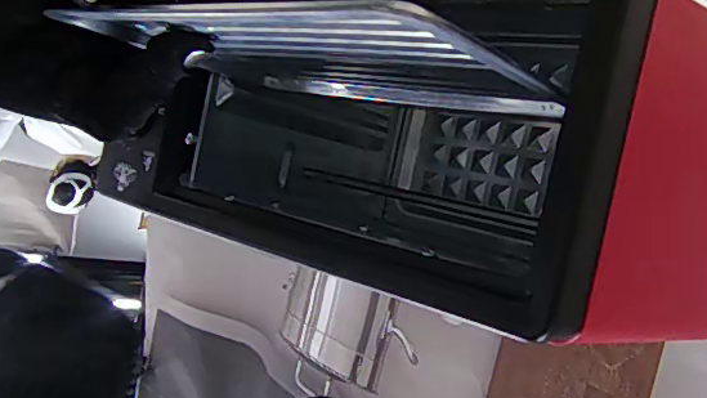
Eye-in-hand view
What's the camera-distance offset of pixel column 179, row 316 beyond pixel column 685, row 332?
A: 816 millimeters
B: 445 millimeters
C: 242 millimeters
A

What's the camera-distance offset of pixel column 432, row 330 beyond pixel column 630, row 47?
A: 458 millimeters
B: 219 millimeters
A

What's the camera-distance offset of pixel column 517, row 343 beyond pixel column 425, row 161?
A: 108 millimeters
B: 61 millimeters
A

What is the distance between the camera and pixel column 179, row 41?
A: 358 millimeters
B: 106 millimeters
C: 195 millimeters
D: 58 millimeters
A

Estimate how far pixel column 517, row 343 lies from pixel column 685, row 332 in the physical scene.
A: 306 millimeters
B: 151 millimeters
A

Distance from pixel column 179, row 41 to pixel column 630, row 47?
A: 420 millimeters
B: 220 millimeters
B

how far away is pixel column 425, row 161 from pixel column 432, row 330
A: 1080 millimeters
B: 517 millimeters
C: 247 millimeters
C

